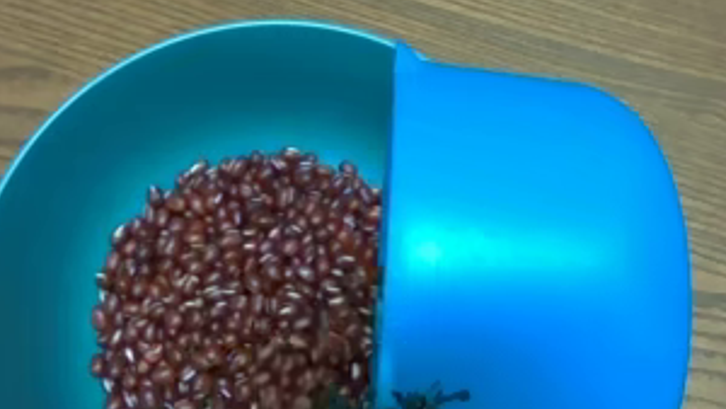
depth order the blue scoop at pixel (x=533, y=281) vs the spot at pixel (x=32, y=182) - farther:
spot at pixel (x=32, y=182)
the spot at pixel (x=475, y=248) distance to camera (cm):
10.3
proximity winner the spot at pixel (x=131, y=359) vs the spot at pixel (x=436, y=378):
spot at pixel (x=436, y=378)
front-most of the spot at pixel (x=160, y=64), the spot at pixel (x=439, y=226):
spot at pixel (x=439, y=226)
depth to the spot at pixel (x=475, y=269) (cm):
10.3
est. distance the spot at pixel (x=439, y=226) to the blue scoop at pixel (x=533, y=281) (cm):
1.4
